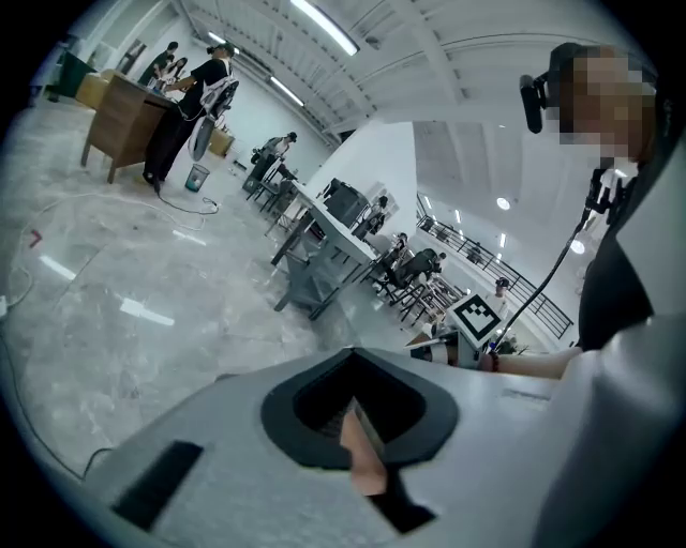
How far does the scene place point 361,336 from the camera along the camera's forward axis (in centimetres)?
114.9

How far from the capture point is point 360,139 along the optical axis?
251.1 cm

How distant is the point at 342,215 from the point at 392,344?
2.165 m

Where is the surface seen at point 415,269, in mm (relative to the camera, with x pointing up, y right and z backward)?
(26, 1103, -2622)

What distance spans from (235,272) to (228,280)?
13.4 centimetres

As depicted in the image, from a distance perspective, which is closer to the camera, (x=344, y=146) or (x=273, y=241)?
(x=273, y=241)

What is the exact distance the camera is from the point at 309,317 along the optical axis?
1.394m

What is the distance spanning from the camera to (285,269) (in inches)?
69.43

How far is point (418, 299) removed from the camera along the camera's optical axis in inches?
94.05

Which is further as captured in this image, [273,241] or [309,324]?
[273,241]

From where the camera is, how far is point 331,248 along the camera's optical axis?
1.045 m

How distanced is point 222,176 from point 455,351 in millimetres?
4215

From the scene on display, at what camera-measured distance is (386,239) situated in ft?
8.161

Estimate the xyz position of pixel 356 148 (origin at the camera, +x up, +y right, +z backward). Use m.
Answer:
(2.276, 0.121, -2.587)

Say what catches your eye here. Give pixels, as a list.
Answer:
- wooden desk (113, 122)

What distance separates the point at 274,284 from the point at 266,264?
277mm

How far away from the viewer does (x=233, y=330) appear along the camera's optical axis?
772 millimetres

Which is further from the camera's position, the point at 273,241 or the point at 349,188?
the point at 349,188
